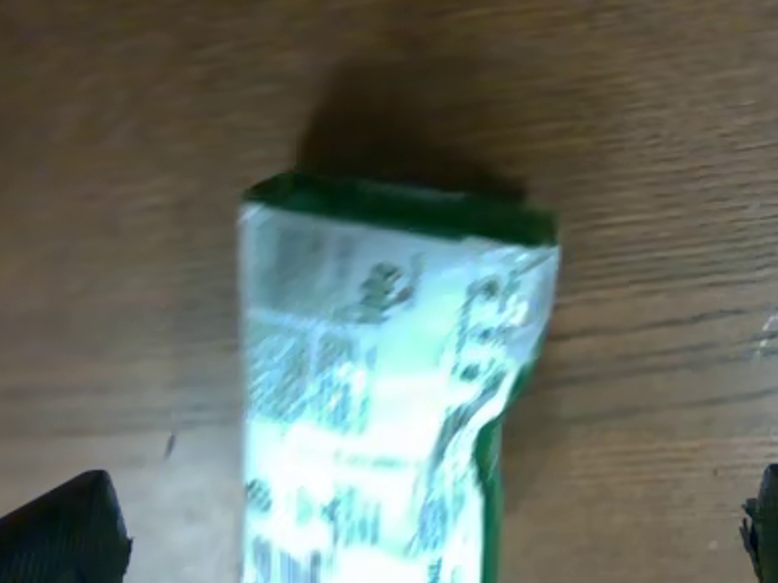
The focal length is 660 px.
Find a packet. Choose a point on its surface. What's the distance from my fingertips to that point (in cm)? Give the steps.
Where the fingertips would meet: pixel (436, 504), depth ~ 9.5 cm
Packet: pixel (392, 402), depth ~ 11.7 cm
Forward = object depth - fingertip depth = 11.7 - 9.5 = 2.2 cm
Right of the fingertips ~ -0.8 cm
Down from the fingertips ~ -1.1 cm
Distance = sqrt(forward**2 + right**2 + down**2) = sqrt(2.2**2 + (-0.8)**2 + (-1.1)**2) = 2.6 cm
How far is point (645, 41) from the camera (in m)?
0.122
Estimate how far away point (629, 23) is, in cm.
12.1
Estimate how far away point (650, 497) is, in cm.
15.6
